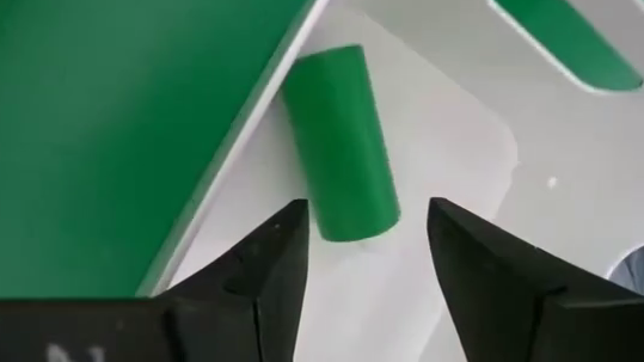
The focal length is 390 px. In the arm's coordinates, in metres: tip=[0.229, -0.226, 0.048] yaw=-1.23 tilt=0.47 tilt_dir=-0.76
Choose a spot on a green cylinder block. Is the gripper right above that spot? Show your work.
Green cylinder block: pixel (342, 141)
Where the gripper would land: (322, 193)
Error right in the image: about 0.006 m
Error up in the image: about 0.019 m
Image right, in the arm's axes = (cos(yaw), sin(yaw)) = (cos(-1.23), sin(-1.23)) = (0.334, -0.942)
Image up, in the arm's axes = (-sin(yaw), cos(yaw)) = (0.942, 0.334)
Move = error right * image right + error up * image up = 0.006 * (0.334, -0.942) + 0.019 * (0.942, 0.334) = (0.020, 0.001) m
Goal = tip + move = (0.229, -0.226) + (0.020, 0.001) = (0.249, -0.225) m
Distance to move = sqrt(0.020^2 + 0.001^2) = 0.02002 m
Lined up (within 0.02 m)? 0.02002 >= 0.02, so no
